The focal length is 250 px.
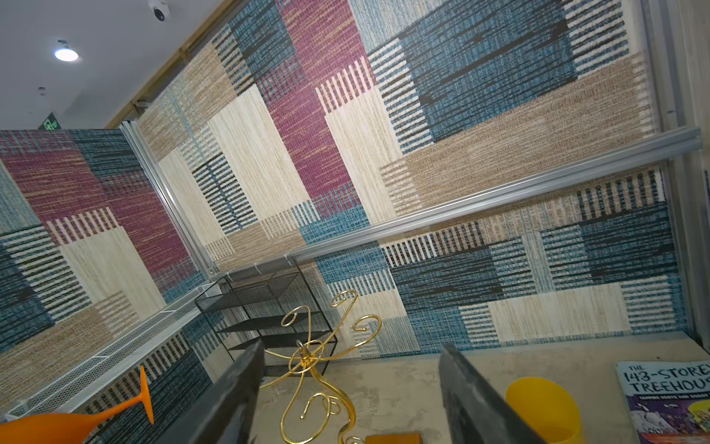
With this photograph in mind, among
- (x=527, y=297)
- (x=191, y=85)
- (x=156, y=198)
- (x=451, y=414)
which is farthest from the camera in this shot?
(x=156, y=198)

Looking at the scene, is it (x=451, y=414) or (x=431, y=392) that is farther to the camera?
(x=431, y=392)

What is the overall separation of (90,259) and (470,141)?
0.985 meters

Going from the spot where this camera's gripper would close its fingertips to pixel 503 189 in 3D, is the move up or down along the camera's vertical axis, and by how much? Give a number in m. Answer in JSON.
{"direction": "up", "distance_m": 0.104}

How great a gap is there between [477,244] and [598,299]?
0.861 feet

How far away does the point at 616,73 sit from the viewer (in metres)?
0.424

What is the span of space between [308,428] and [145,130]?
0.968m

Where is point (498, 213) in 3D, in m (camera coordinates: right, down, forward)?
(0.333, -0.013, 0.563)

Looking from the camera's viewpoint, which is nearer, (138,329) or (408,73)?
(408,73)

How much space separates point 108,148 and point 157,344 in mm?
562

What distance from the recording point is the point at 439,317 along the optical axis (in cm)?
68.3

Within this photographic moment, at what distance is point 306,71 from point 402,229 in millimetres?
406

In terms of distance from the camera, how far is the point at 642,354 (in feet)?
1.558

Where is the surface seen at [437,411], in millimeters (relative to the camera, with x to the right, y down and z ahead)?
(190, 393, 549)

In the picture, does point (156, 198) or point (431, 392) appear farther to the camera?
point (156, 198)

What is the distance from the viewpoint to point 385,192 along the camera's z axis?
2.036 feet

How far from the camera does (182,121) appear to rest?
734 millimetres

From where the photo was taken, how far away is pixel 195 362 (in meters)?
0.809

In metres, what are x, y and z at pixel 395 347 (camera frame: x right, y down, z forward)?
(0.137, 0.362, 0.759)

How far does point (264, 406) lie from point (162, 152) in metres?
0.828

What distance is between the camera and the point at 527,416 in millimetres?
365

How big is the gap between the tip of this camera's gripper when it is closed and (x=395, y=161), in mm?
535

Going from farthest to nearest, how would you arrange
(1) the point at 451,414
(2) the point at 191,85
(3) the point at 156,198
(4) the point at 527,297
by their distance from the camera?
(3) the point at 156,198 > (2) the point at 191,85 > (4) the point at 527,297 > (1) the point at 451,414

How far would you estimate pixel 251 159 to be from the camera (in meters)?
0.698

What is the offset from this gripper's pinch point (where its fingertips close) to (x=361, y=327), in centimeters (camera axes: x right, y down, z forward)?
(3.3, 26.4, 68.9)

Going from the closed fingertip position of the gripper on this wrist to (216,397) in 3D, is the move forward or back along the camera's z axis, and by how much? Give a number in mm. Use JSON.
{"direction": "back", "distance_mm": 27}

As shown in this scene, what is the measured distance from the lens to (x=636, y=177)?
458 millimetres
